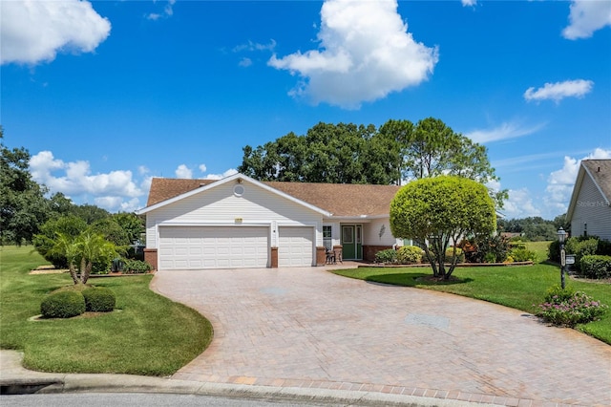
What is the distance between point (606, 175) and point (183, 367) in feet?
73.0

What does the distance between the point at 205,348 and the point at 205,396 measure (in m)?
2.03

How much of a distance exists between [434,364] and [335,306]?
193 inches

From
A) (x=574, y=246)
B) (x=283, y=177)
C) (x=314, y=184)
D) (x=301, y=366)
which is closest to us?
(x=301, y=366)

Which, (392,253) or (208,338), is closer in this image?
(208,338)

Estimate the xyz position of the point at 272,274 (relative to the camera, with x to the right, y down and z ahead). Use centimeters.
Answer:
(-143, 309, 1925)

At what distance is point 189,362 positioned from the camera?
23.1 feet

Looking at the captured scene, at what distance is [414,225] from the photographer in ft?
48.2

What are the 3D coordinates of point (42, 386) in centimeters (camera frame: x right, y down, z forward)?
(-371, 258, 625)

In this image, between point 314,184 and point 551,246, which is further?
point 314,184

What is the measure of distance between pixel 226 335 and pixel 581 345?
6.44 metres

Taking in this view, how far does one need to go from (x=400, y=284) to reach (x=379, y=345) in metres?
8.07

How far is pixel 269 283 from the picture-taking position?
16.2 m

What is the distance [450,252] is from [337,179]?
18624 millimetres

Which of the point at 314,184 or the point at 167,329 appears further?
the point at 314,184

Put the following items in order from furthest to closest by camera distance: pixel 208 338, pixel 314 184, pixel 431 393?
pixel 314 184 → pixel 208 338 → pixel 431 393

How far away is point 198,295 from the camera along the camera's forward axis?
13398 mm

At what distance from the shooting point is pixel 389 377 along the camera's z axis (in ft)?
20.4

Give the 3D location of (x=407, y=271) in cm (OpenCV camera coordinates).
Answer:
(437, 293, 1906)

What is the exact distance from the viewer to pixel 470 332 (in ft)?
28.2

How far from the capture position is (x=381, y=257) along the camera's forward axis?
22891 mm

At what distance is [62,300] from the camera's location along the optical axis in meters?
10.1

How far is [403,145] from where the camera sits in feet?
142
